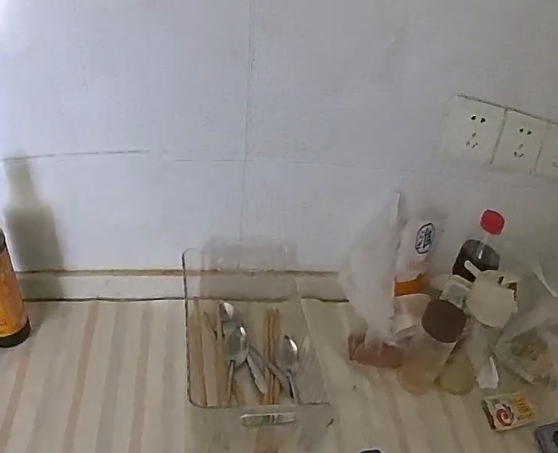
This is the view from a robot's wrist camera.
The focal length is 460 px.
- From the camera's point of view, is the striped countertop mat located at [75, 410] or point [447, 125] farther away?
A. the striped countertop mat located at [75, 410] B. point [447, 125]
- B.
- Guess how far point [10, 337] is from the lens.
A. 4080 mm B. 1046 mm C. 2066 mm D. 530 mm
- D.
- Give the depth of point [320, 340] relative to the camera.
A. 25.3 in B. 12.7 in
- A.
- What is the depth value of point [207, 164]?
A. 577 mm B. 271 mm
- A.
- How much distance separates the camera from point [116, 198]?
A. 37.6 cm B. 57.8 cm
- B.
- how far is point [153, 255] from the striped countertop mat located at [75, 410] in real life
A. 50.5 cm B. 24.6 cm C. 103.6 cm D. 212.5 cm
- B.
